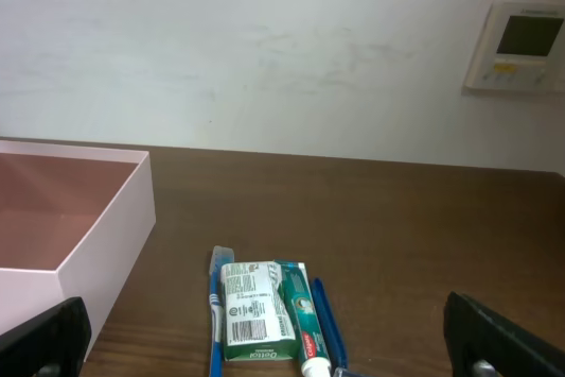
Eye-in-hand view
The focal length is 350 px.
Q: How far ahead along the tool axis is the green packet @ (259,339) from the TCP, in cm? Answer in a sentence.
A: Counting only the direction the gripper points, the green packet @ (259,339) is ahead of the jaw tips by 11.1 cm.
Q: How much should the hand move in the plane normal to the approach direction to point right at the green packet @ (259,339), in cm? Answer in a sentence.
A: In the end effector's frame, pointing the fingers straight at the green packet @ (259,339) calls for a shift of 0.3 cm right and 13.2 cm down.
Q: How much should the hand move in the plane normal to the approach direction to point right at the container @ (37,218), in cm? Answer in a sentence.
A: In gripper coordinates, pointing the fingers straight at the container @ (37,218) calls for a shift of 26.3 cm left and 13.0 cm down.
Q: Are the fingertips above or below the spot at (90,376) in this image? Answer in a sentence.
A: In the image, the fingertips are above the spot at (90,376).
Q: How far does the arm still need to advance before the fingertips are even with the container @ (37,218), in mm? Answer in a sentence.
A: For the fingertips to be even with the container @ (37,218), the arm must advance 286 mm.
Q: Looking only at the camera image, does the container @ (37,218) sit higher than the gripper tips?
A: Yes.
